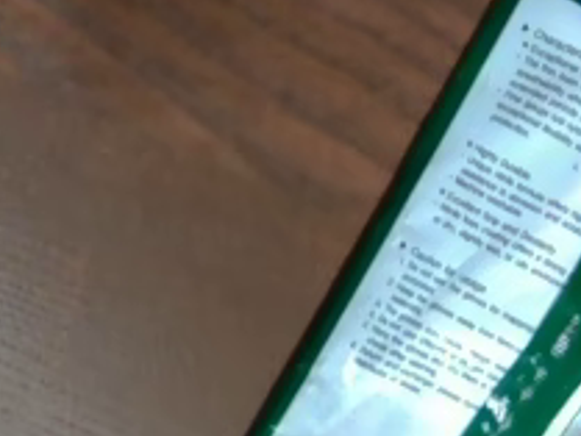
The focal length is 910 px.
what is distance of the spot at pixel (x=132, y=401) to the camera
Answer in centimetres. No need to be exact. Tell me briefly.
Somewhere near 27 cm.
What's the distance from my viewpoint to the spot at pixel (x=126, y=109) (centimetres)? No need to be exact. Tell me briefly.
Looks like 26 cm.
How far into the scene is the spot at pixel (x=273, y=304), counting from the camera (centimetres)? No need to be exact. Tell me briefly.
27 cm, roughly.
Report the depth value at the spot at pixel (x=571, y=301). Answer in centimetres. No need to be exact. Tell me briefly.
Approximately 28 cm.
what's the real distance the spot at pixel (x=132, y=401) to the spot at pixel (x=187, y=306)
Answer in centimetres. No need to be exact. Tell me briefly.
Roughly 3 cm in a straight line.
